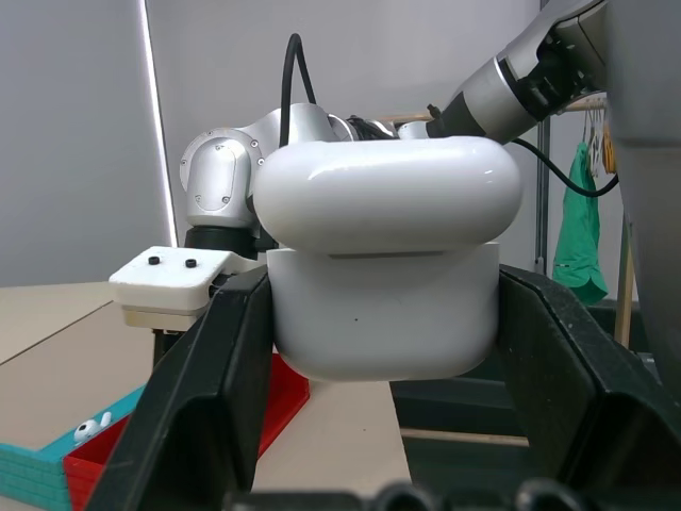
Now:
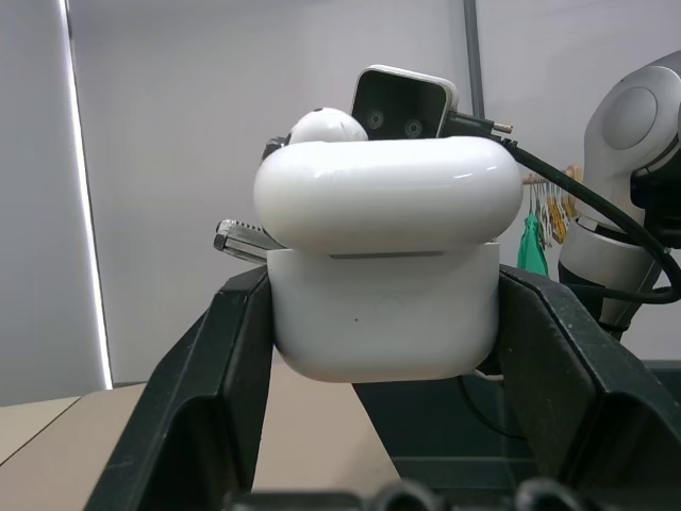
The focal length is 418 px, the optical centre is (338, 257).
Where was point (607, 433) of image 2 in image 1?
on the gripper
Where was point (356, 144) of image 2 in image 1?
on the gripper
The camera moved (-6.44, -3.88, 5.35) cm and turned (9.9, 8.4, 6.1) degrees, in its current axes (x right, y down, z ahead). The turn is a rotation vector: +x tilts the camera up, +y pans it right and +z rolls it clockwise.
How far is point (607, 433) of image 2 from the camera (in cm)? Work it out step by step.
Same point in image 1: it moves with the camera, so can't triangulate
Depth: about 6.0 cm
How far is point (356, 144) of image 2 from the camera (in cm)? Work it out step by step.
Same point in image 1: it moves with the camera, so can't triangulate
Depth: about 7.7 cm
